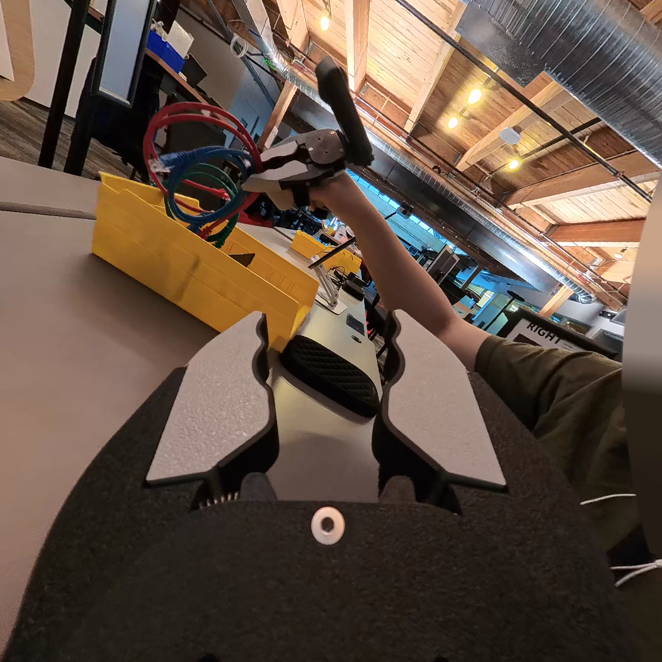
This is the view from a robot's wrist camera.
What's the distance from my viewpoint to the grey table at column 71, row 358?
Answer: Its depth is about 8.8 in.
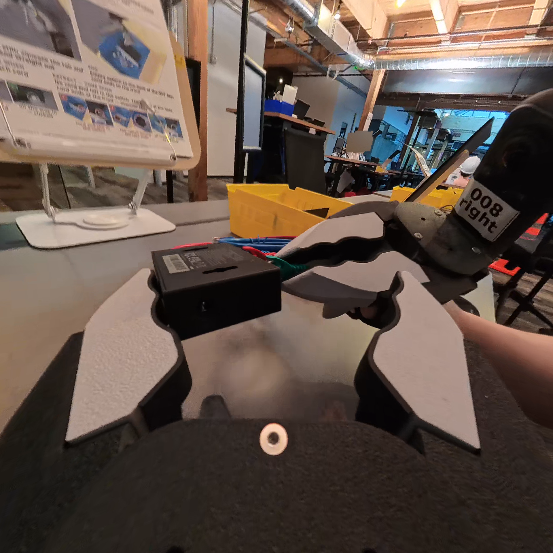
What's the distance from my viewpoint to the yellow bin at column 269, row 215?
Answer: Its depth is about 17.0 in.
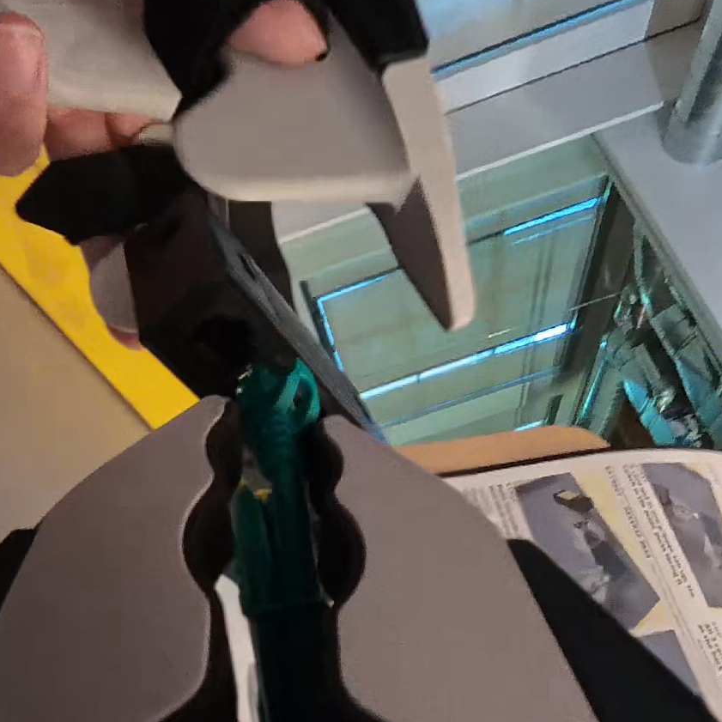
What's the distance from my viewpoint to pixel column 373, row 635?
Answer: Its depth is about 3.0 in.
